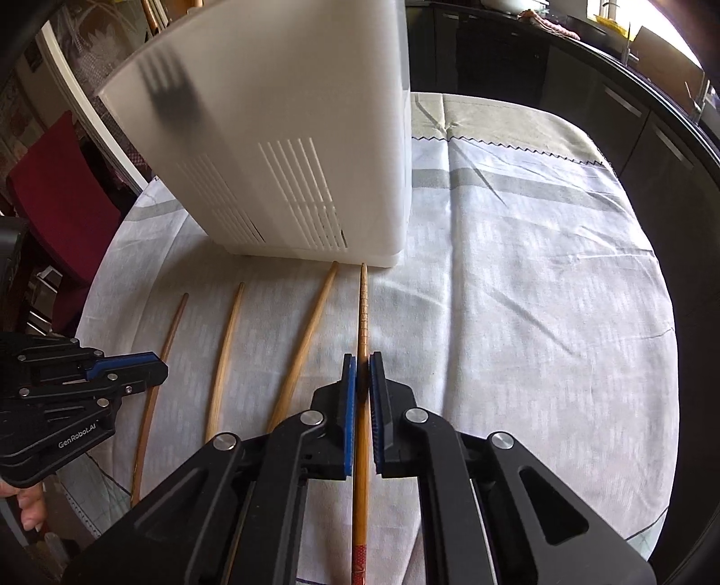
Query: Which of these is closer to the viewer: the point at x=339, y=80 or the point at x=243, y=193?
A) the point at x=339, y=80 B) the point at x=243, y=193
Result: A)
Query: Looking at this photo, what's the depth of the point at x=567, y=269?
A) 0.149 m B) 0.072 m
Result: A)
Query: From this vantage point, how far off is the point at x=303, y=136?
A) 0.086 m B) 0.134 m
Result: A)
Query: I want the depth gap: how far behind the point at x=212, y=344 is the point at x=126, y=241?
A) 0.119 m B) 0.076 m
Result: B)
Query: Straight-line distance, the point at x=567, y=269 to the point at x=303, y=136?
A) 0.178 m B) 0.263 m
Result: A)
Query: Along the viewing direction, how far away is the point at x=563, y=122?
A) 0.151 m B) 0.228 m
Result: B)
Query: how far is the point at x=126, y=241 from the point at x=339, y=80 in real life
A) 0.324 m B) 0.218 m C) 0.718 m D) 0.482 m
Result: A)
